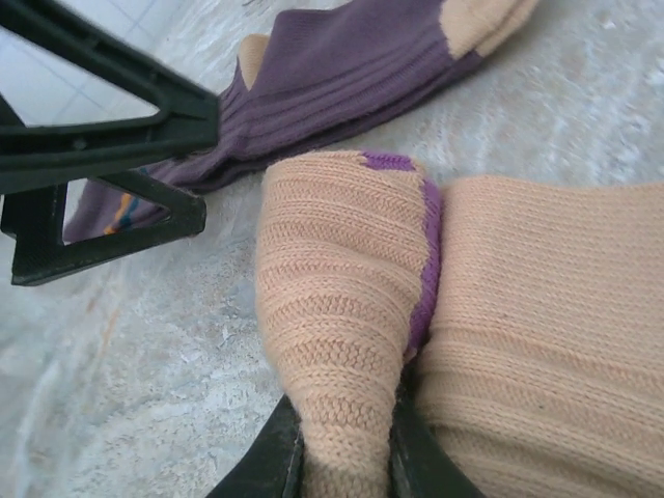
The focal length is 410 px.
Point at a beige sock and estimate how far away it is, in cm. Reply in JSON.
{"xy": [349, 230], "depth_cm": 9.7}
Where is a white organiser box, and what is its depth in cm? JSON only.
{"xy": [49, 92], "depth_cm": 54.9}
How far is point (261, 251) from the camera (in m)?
0.095
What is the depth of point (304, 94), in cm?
19.5
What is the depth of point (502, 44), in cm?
14.9
